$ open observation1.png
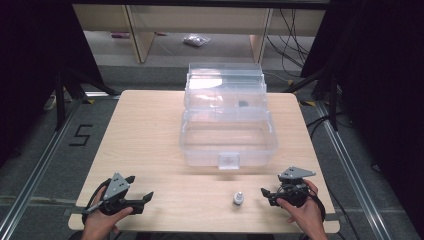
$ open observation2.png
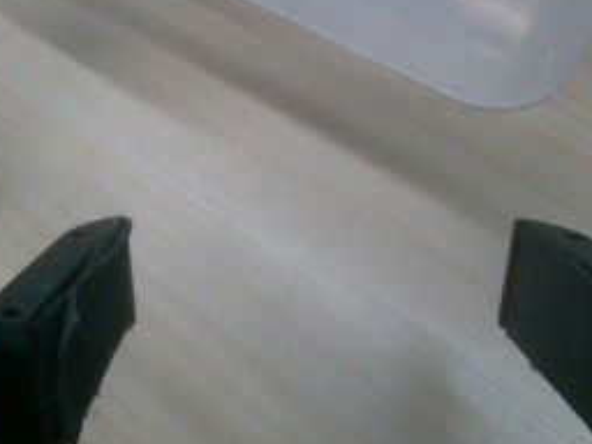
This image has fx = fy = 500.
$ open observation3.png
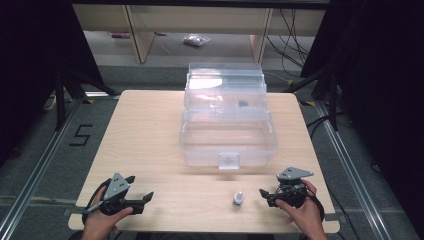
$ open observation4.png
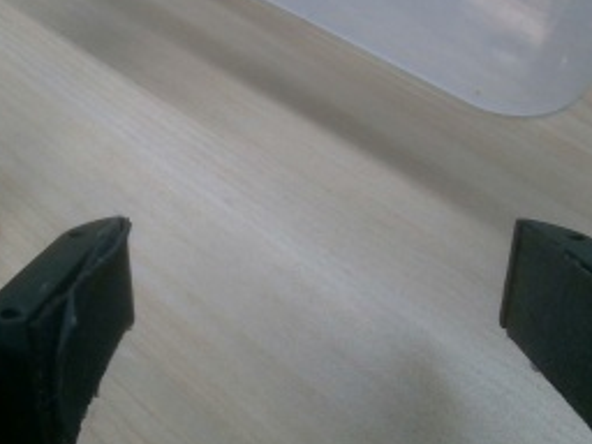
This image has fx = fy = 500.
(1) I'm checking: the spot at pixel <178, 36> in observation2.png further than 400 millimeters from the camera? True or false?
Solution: false
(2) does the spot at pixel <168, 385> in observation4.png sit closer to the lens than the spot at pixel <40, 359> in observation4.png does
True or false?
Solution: false
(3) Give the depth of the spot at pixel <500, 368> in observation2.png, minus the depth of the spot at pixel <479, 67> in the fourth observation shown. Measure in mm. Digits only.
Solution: -42
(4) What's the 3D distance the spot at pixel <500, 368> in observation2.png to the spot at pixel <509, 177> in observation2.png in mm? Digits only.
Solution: 57
